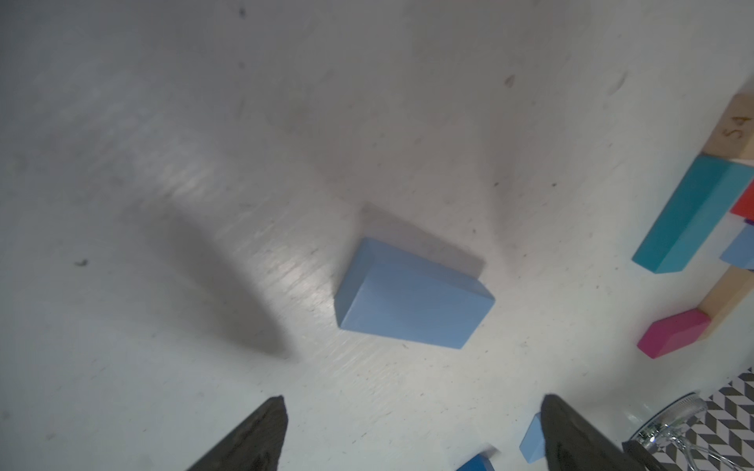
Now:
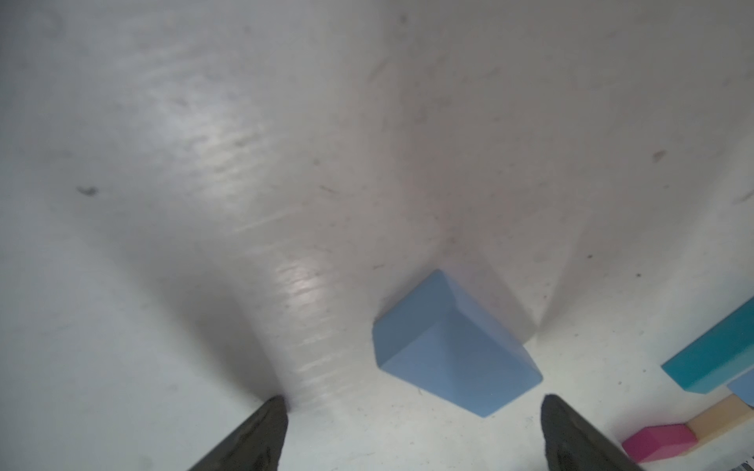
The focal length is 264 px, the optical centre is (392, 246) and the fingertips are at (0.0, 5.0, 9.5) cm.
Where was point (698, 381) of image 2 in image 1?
[663, 260]
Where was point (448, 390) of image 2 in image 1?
[408, 330]
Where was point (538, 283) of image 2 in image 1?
[461, 222]
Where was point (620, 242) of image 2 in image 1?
[518, 162]
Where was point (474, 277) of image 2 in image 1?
[399, 234]
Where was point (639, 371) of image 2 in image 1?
[610, 270]
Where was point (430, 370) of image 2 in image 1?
[383, 317]
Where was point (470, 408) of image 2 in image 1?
[438, 341]
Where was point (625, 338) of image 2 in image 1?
[576, 244]
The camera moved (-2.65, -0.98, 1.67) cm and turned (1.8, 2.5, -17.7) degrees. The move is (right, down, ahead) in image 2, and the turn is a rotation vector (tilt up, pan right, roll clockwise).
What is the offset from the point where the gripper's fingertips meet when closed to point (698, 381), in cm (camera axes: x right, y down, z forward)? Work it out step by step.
Match in image 1: (663, 260)
Lens distortion: small
Corrected for the turn = (663, 260) rotated by (-1.8, -2.5, 17.7) degrees = (625, 345)
Shift in x = 625 - 698 = -73 px
Pixels from centre = 625 - 392 = 233 px
Depth = (focal length * move right - pixels from centre * move ahead) / shift = (264 * (-2.65) - 233 * 1.67) / (-73) = (-699.6 - 389.11) / (-73) = -1088.71 / (-73) = 14.9 cm
Right of the camera ≈ 17.4 cm
Down from the camera ≈ 7.2 cm
From the fingertips = (right, down, depth) - fingertips = (17.4, 7.2, 14.9) - (0.0, 5.0, 9.5) = (17.4, 2.2, 5.4) cm
Would the fingertips close on that exact spot? no
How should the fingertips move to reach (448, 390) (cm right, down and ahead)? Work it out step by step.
Match in image 1: (408, 330)
Lens distortion: small
Corrected for the turn = (408, 330) rotated by (-1.8, -2.5, 17.7) degrees = (369, 338)
Shift in x = 369 - 448 = -79 px
Pixels from centre = 369 - 392 = -23 px
Depth = (focal length * move right - pixels from centre * move ahead) / shift = (264 * (-2.65) - (-23) * 1.67) / (-79) = (-699.6 - (-38.41)) / (-79) = -661.19 / (-79) = 8.4 cm
Right of the camera ≈ 1.8 cm
Down from the camera ≈ 4.3 cm
From the fingertips = (right, down, depth) - fingertips = (1.8, 4.3, 8.4) - (0.0, 5.0, 9.5) = (1.8, -0.7, -1.1) cm
Would the fingertips close on that exact spot? maybe
